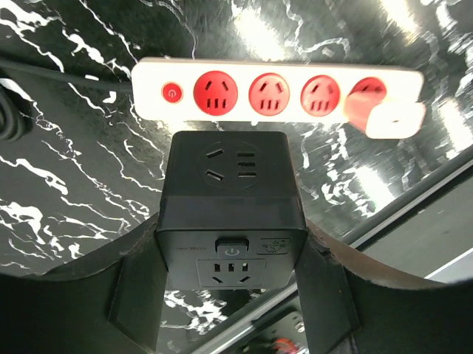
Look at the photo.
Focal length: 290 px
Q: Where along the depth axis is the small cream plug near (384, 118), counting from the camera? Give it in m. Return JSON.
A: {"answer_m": 0.218}
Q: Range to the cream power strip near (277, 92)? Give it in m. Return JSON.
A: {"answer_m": 0.240}
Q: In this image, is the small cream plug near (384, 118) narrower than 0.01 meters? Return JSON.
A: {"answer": false}
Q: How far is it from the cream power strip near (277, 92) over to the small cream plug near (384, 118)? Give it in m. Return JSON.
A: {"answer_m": 0.086}
